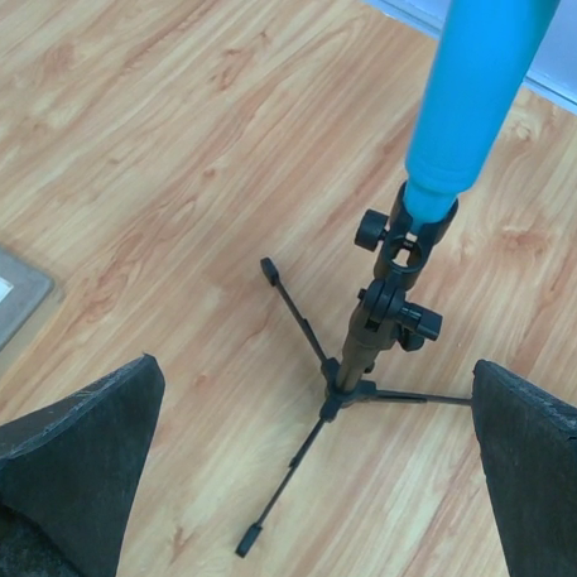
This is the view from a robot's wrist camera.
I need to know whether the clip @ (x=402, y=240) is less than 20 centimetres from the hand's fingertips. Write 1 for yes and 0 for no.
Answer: 1
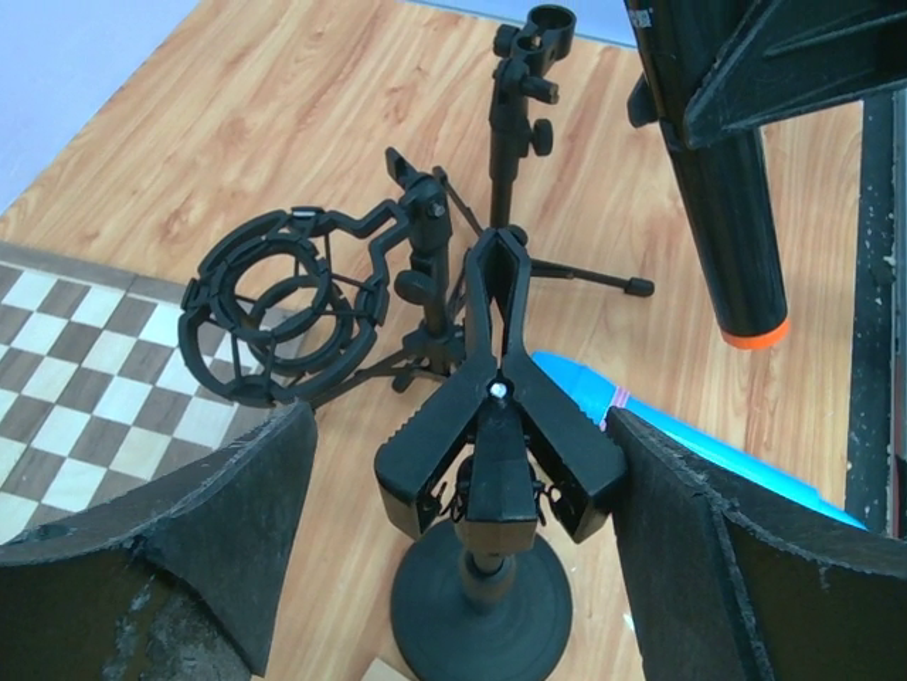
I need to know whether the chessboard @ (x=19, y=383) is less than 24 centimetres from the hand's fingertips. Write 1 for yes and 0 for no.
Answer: 0
